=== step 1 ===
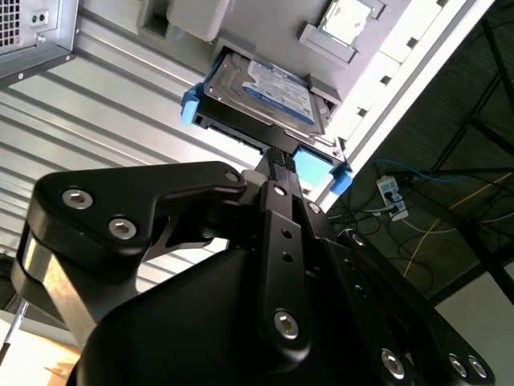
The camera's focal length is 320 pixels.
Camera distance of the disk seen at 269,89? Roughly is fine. 10 in.
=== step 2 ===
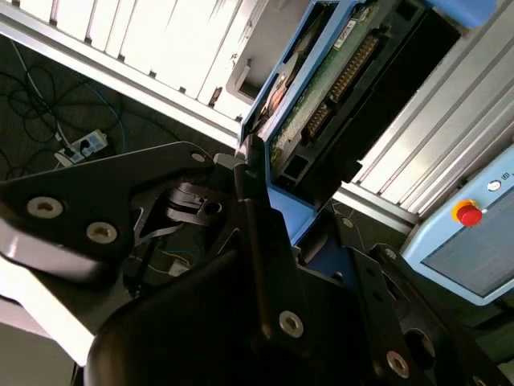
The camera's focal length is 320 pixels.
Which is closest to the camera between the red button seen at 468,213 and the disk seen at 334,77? The disk.
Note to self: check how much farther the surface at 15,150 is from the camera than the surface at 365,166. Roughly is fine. 34 in.
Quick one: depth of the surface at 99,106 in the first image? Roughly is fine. 14 in.
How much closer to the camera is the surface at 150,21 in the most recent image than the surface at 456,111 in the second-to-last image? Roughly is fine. 31 in.
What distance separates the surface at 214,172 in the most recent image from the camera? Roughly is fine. 5 in.
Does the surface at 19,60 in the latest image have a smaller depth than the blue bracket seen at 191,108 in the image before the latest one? No.
